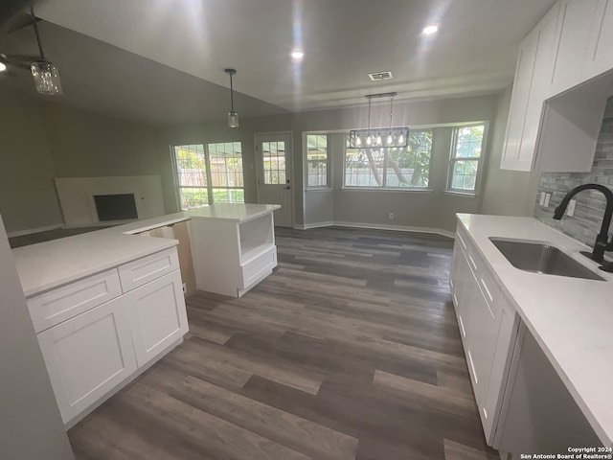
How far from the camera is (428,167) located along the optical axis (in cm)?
502

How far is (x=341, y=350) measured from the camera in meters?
2.00

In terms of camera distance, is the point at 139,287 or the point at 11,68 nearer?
the point at 139,287

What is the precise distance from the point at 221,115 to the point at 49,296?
5.11 m

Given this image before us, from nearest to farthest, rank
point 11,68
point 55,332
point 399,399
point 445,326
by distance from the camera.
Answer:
point 55,332 < point 399,399 < point 445,326 < point 11,68

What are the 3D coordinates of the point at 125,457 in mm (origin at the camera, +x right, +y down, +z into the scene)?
(-907, 1143, 1276)

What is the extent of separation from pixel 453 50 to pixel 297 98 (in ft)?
7.52

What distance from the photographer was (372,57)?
2.49 metres

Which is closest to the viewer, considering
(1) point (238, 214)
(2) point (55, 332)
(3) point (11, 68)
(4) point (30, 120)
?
(2) point (55, 332)

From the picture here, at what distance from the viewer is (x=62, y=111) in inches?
218

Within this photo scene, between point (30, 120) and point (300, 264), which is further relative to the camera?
point (30, 120)

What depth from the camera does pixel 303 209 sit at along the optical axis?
5.49 metres

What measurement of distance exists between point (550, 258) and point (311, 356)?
5.84ft

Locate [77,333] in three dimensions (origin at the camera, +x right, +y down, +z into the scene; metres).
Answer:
(-1.22, 0.55, 1.35)

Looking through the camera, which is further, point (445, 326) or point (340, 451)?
point (445, 326)

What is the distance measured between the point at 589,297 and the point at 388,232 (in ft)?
14.1

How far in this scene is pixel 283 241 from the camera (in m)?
4.76

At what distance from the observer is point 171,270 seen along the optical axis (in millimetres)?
1896

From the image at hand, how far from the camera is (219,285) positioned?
2.85 metres

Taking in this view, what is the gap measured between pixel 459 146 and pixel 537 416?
4545 millimetres

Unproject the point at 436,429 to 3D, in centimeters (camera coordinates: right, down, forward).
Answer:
(71, 109, 139)

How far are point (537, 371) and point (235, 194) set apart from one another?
6.12 metres

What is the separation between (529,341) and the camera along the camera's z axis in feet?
3.41
